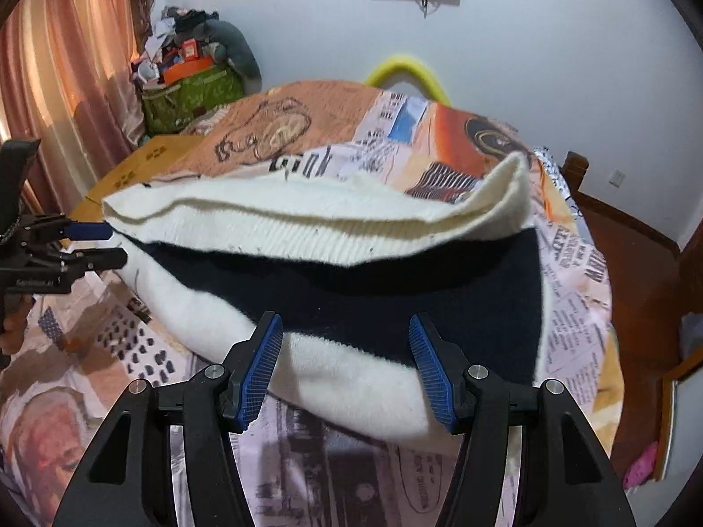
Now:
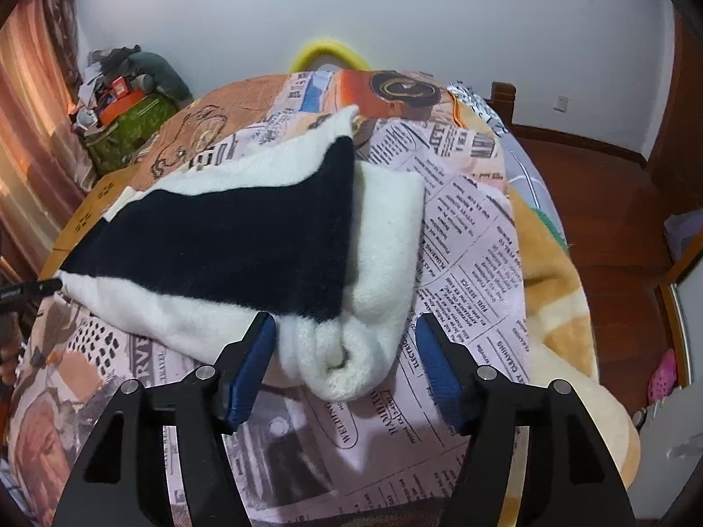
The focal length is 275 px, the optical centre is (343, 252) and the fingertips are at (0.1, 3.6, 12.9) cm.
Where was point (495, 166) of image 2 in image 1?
[603, 293]
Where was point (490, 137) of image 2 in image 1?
[602, 258]
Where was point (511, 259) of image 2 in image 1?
[592, 380]
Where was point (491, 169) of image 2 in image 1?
[601, 296]
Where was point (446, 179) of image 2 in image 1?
[562, 292]
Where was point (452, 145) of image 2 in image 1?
[572, 256]
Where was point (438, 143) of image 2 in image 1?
[559, 249]
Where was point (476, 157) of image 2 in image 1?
[589, 277]
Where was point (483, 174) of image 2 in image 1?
[594, 299]
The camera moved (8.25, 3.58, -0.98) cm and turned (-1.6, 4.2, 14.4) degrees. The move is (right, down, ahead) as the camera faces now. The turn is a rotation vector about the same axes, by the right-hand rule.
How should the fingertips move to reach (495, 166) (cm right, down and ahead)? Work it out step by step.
In image 1: (603, 293)
Lens distortion: too large to triangulate
Depth ≈ 15.5 cm
Right of the camera ≈ 10.1 cm
Down from the camera ≈ -5.7 cm
Offset = (right, down, depth) - fingertips = (10.1, -5.7, 15.5) - (0.1, 3.6, 12.9) = (10.0, -9.3, 2.6) cm
Between the fingers? no
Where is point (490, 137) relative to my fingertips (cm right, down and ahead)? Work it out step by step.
In image 1: (602, 258)
Lens distortion: too large to triangulate
Depth ≈ 17.1 cm
Right of the camera ≈ 11.0 cm
Down from the camera ≈ -8.6 cm
Offset = (right, down, depth) - fingertips = (11.0, -8.6, 17.1) - (0.1, 3.6, 12.9) = (10.9, -12.2, 4.2) cm
Between the fingers? no
